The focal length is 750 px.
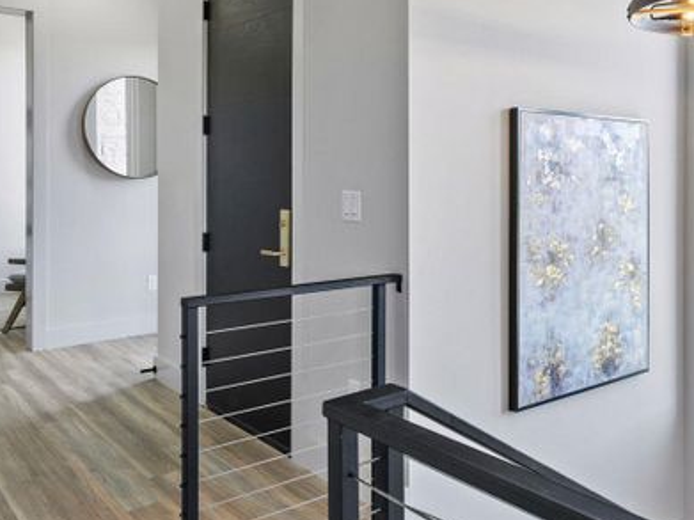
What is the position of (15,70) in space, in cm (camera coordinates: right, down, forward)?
(-315, -183, 717)

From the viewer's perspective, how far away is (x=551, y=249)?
9.60ft

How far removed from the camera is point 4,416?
3820 millimetres

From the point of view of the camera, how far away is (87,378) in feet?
14.5

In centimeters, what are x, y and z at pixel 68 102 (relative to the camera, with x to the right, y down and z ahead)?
(-183, -106, 498)

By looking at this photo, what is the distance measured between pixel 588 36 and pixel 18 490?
9.50 feet

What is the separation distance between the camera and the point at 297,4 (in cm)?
298

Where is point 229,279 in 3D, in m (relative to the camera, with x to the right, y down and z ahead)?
(-0.55, 0.08, 3.67)

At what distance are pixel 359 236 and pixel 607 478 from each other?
5.26ft

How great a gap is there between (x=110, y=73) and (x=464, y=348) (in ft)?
11.8

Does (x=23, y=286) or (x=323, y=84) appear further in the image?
(x=23, y=286)

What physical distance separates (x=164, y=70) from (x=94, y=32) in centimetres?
132

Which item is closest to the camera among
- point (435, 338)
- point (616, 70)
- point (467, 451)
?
point (467, 451)

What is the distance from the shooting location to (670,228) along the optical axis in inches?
139

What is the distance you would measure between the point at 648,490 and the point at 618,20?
7.13 ft

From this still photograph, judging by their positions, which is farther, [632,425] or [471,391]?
[632,425]

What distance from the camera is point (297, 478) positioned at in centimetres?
299

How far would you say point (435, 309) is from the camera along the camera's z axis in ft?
8.61

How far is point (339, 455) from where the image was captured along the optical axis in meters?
1.29

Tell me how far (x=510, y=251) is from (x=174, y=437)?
1.76 metres

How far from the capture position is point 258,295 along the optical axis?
2.25 meters

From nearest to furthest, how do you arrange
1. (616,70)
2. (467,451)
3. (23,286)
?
(467,451) → (616,70) → (23,286)
